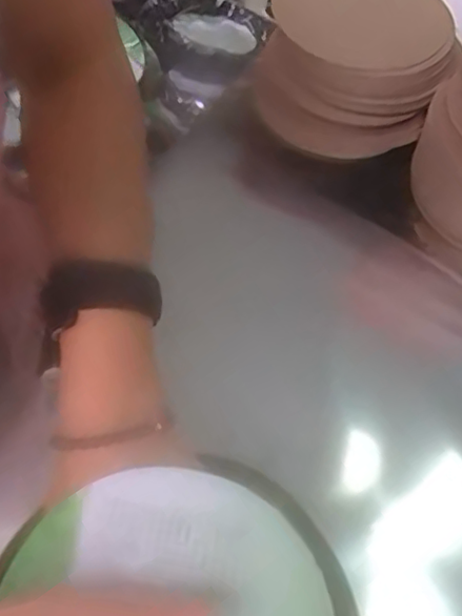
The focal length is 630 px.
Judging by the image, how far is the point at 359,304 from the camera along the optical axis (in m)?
0.492

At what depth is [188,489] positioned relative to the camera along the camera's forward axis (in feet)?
0.959

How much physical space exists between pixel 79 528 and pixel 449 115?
34.5 centimetres

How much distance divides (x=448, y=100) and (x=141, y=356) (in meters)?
0.276

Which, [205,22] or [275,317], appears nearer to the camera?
[275,317]

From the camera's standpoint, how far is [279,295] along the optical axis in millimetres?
507

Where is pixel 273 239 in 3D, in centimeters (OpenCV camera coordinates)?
(3.4, -5.6, 50.7)

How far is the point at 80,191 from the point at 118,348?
8.3cm

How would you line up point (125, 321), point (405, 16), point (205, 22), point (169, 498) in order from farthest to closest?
point (205, 22), point (405, 16), point (125, 321), point (169, 498)

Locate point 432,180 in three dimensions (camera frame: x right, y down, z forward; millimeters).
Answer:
(146, -93, 449)

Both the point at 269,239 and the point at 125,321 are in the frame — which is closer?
the point at 125,321

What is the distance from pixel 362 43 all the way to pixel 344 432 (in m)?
0.303

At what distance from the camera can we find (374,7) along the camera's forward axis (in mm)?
476

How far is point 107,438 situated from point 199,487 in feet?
0.166

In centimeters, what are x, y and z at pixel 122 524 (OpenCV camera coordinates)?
(-4.9, 9.7, 28.8)

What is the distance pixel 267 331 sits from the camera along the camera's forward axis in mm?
531

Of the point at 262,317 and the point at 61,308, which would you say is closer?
the point at 61,308

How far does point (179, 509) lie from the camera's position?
291mm

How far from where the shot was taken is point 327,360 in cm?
50.9

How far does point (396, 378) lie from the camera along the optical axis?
0.487 m

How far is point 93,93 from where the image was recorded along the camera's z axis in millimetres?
310

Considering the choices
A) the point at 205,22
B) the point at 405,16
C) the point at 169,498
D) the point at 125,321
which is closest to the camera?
the point at 169,498
